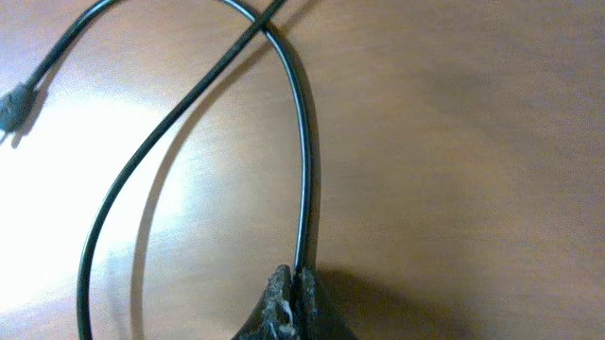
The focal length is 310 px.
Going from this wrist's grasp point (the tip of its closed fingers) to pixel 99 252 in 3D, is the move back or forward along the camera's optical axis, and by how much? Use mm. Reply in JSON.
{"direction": "forward", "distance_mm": 24}

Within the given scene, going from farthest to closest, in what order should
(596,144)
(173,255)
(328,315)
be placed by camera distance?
(173,255) > (596,144) > (328,315)

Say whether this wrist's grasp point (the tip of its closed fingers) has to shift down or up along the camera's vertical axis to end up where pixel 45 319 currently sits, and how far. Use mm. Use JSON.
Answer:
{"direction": "down", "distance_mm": 24}

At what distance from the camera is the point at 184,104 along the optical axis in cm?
11.9

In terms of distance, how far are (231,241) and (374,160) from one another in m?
0.057

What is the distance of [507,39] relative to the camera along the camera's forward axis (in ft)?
0.320

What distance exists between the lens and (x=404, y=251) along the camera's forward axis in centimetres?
9.5

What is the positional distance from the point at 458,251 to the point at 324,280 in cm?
4.2

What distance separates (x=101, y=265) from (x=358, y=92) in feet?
0.383

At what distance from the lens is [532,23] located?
97 mm

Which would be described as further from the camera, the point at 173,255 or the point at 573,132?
the point at 173,255

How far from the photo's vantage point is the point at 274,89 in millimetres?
113

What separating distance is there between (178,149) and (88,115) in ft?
0.157

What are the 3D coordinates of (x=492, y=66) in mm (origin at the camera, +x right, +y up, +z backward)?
(62, 33, -97)

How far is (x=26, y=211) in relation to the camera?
12.9 centimetres

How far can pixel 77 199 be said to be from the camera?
0.125m

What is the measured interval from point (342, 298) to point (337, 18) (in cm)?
9.7

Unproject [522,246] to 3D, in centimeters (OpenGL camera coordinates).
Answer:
(6.4, -2.2, -8.8)

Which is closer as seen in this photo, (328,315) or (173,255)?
(328,315)

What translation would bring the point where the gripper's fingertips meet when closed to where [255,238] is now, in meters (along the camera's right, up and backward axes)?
(-0.015, 0.011, -0.011)

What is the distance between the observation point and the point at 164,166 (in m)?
0.118

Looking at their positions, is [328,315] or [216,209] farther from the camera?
[216,209]

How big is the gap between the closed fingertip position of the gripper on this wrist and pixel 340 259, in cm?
1.5

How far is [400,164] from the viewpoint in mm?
99

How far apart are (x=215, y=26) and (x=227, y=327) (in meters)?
0.113

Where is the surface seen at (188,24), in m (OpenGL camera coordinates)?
(-0.046, 0.060, -0.126)

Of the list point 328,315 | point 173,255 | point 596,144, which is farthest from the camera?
point 173,255
